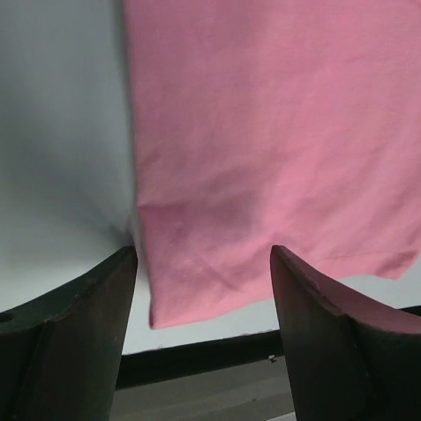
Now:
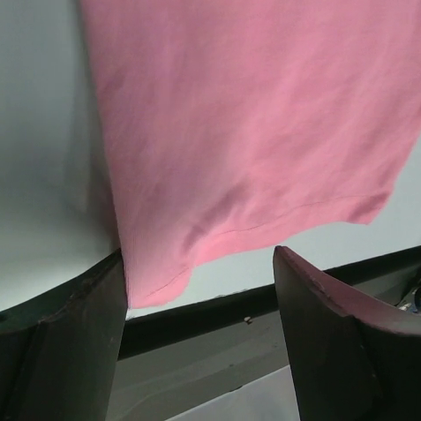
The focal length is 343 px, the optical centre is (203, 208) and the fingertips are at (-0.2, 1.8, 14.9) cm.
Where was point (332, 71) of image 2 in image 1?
[357, 144]
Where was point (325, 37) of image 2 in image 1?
[349, 117]
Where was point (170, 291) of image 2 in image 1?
[190, 316]
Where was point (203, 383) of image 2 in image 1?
[226, 413]
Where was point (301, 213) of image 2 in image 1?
[325, 265]
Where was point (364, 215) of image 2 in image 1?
[392, 271]
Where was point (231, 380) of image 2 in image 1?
[254, 414]
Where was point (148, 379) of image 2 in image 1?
[172, 405]
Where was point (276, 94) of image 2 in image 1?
[301, 165]
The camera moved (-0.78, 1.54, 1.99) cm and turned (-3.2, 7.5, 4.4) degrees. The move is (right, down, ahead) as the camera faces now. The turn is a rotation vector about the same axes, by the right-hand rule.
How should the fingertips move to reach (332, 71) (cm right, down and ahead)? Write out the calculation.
Same point in image 1: (357, 144)
Lens distortion: small
Corrected for the turn = (357, 144) rotated by (3.2, -7.5, -4.4) degrees = (302, 118)
Shift in y = 118 - 71 = 47 px
Pixels from centre = 118 - 208 = -90 px
Depth = (focal length * move down - pixels from centre * move ahead) / shift = (343 * 1.54 - (-90) * 1.99) / 47 = (528.22 - (-179.1)) / 47 = 707.32 / 47 = 15.0 cm
Right of the camera = (x - centre x) * depth / focal length = (332 - 203) * 15.0 / 343 = 5.6 cm
Down from the camera = (y - centre y) * depth / focal length = (71 - 208) * 15.0 / 343 = -6.0 cm
Offset = (right, down, depth) - fingertips = (5.6, -6.0, 15.0) - (-0.2, 1.8, 14.9) = (5.8, -7.8, 0.1) cm
If I closed now, would that point be between the fingertips? no
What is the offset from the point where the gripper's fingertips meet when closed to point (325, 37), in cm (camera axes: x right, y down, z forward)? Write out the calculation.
Same point in image 1: (349, 117)
Lens distortion: small
Corrected for the turn = (349, 117) rotated by (3.2, -7.5, -4.4) degrees = (293, 92)
Shift in y = 92 - 37 = 55 px
Pixels from centre = 92 - 208 = -116 px
Depth = (focal length * move down - pixels from centre * move ahead) / shift = (343 * 1.54 - (-116) * 1.99) / 55 = (528.22 - (-230.84)) / 55 = 759.06 / 55 = 13.8 cm
Right of the camera = (x - centre x) * depth / focal length = (325 - 203) * 13.8 / 343 = 4.9 cm
Down from the camera = (y - centre y) * depth / focal length = (37 - 208) * 13.8 / 343 = -6.9 cm
Offset = (right, down, depth) - fingertips = (4.9, -6.9, 13.8) - (-0.2, 1.8, 14.9) = (5.1, -8.7, -1.1) cm
If I closed now, would that point be between the fingertips? no
